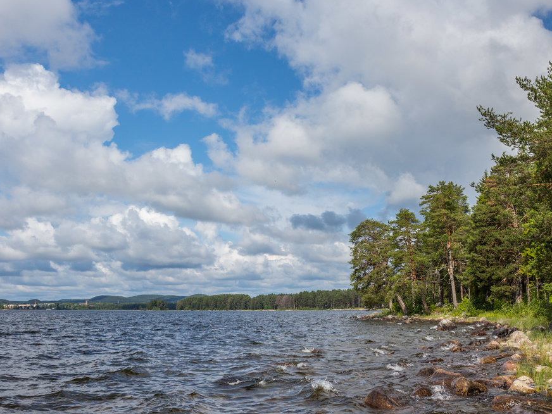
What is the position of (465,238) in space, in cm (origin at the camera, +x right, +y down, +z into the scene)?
(2223, 376, 4427)

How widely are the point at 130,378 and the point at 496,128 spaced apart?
2511 cm

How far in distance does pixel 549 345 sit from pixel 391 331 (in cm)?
2129

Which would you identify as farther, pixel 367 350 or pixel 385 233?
pixel 385 233

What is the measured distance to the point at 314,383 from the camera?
48.6 feet

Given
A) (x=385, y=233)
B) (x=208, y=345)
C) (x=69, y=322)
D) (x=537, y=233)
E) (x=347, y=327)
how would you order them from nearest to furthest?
(x=537, y=233), (x=208, y=345), (x=347, y=327), (x=385, y=233), (x=69, y=322)

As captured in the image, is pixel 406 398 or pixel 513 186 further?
pixel 513 186

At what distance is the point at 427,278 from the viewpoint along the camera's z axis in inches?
2154

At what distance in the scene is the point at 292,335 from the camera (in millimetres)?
38470

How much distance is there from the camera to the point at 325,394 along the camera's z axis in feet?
43.6

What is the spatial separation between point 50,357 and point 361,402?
19.3 metres

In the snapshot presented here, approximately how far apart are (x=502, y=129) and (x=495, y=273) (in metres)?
20.7

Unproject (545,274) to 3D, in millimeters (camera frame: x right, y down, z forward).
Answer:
(18183, 4548, 24975)

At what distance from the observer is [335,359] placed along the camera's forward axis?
2111 cm

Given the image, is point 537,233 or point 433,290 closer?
point 537,233

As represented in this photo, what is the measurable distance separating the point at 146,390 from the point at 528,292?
38717 mm

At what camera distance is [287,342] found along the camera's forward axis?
103ft

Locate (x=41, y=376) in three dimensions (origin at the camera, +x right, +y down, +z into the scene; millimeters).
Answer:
(-9893, 7216, 17567)

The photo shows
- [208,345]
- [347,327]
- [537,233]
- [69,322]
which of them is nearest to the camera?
[537,233]

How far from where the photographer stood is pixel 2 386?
50.7 feet

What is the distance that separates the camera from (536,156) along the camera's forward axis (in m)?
20.9

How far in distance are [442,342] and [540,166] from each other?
13.4 metres

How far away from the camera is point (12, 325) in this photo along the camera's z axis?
59023 mm
